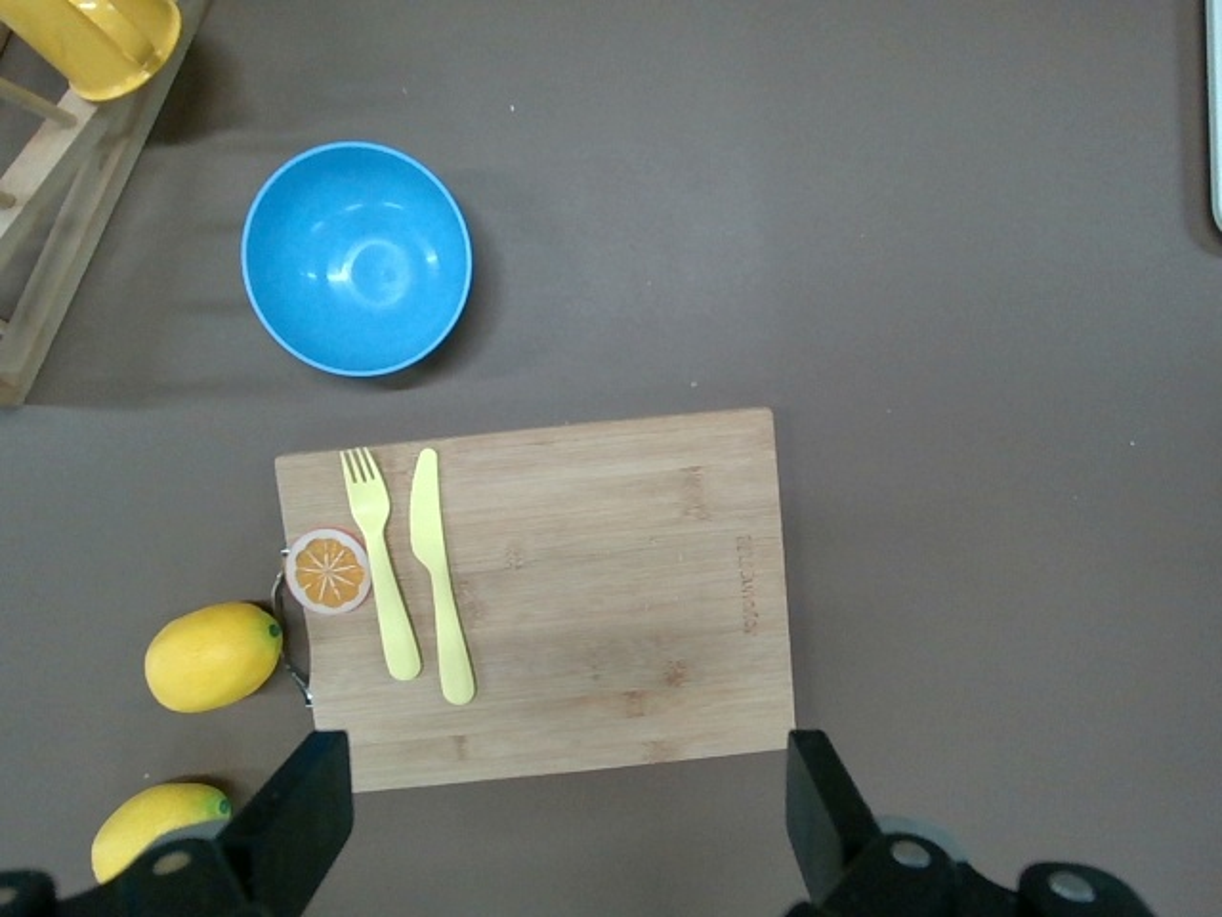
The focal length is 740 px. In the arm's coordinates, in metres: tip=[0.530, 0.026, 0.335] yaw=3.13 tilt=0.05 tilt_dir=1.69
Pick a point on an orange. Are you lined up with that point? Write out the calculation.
Orange: pixel (329, 562)
Spot straight below the gripper: (598, 492)
Error right in the picture ≈ -0.179 m
Error up in the picture ≈ -0.042 m
Picture right, in the arm's axes = (cos(yaw), sin(yaw)) = (cos(3.13), sin(3.13)) = (-1.000, 0.012)
Picture up, in the arm's axes = (-sin(yaw), cos(yaw)) = (-0.012, -1.000)
Move = error right * picture right + error up * picture up = -0.179 * (-1.000, 0.012) + (-0.042) * (-0.012, -1.000) = (0.180, 0.040) m
Goal = tip + move = (0.530, 0.026) + (0.180, 0.040) = (0.710, 0.066) m
Length of the move = sqrt(0.180^2 + 0.040^2) = 0.184 m
Lined up (within 0.02 m)? 0.184 >= 0.02, so no
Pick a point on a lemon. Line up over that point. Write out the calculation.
Lemon: pixel (214, 654)
Spot straight below the gripper: (598, 492)
Error right in the picture ≈ -0.239 m
Error up in the picture ≈ -0.089 m
Picture right, in the arm's axes = (cos(yaw), sin(yaw)) = (cos(3.13), sin(3.13)) = (-1.000, 0.012)
Picture up, in the arm's axes = (-sin(yaw), cos(yaw)) = (-0.012, -1.000)
Move = error right * picture right + error up * picture up = -0.239 * (-1.000, 0.012) + (-0.089) * (-0.012, -1.000) = (0.240, 0.086) m
Goal = tip + move = (0.530, 0.026) + (0.240, 0.086) = (0.770, 0.112) m
Length of the move = sqrt(0.240^2 + 0.086^2) = 0.255 m
Already lined up (within 0.02 m)? 0.255 >= 0.02, so no
